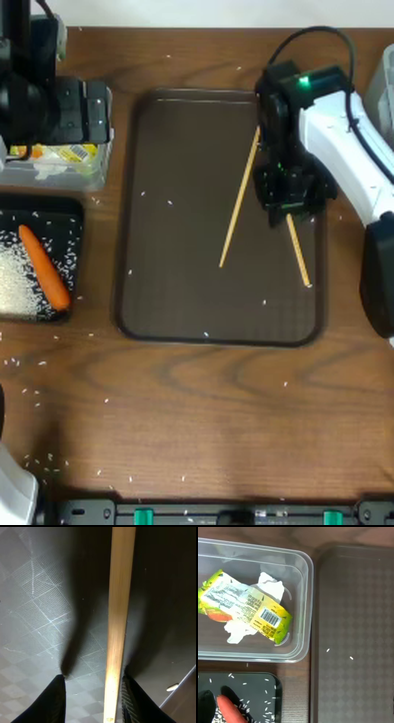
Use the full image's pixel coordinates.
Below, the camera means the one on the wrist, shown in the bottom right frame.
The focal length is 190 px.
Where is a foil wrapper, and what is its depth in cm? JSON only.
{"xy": [243, 608], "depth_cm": 26.4}
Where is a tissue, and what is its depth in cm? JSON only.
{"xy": [269, 585], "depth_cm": 28.7}
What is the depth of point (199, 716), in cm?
8.3
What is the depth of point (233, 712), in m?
0.276
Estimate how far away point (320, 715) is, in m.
0.313
